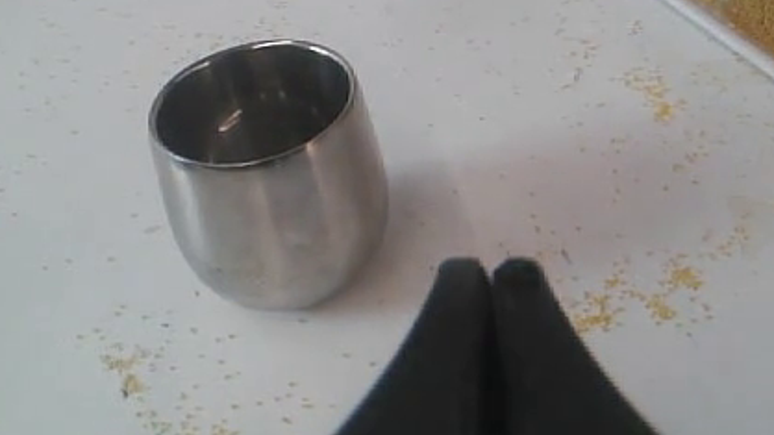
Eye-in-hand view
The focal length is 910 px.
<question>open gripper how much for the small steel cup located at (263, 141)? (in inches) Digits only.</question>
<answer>3</answer>
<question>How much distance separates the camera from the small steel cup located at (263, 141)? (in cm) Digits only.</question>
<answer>33</answer>
